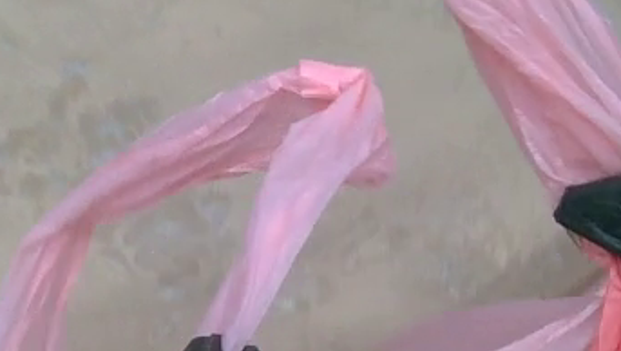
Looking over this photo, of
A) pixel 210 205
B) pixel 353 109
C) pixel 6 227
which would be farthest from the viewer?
pixel 210 205

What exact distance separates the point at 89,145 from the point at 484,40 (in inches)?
13.25

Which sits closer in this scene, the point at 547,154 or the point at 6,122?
the point at 547,154

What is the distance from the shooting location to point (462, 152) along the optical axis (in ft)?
1.990

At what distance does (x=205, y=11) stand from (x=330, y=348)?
0.264 meters

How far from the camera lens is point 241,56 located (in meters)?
0.578

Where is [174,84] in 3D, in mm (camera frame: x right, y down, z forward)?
(-97, -64, 550)

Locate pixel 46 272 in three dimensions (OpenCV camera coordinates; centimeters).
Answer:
(-5.9, 2.1, 16.9)

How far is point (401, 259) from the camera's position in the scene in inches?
21.65

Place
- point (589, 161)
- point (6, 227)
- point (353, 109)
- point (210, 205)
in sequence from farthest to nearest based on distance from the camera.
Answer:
point (210, 205)
point (6, 227)
point (589, 161)
point (353, 109)

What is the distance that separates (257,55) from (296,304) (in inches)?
7.53

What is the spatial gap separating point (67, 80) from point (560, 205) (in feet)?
1.232

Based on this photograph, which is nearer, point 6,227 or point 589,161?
point 589,161

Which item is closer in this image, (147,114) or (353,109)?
(353,109)

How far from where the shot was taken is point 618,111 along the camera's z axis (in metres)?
0.240

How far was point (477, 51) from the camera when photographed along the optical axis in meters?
0.242

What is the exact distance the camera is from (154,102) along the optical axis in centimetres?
53.9

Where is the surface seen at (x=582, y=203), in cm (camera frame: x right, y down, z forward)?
(8.3, 0.9, 24.4)

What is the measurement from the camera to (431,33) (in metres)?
0.648

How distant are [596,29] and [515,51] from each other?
25 mm

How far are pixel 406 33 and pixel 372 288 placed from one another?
0.221 metres

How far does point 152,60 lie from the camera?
1.814 ft

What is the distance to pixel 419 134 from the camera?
0.601 meters
